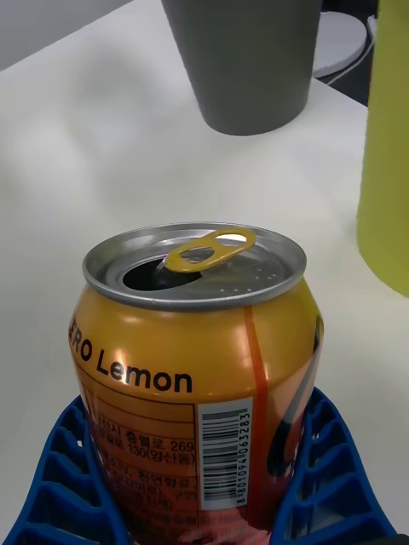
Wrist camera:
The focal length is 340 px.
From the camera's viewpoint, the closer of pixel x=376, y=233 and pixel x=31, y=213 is pixel x=376, y=233.
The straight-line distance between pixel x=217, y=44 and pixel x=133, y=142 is 8.4 in.
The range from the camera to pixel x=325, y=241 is 14.1 in.
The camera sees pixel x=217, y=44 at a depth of 14.4 in.
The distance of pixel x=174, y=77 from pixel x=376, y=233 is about 19.8 in.
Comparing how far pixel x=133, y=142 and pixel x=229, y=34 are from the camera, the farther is pixel x=133, y=142.
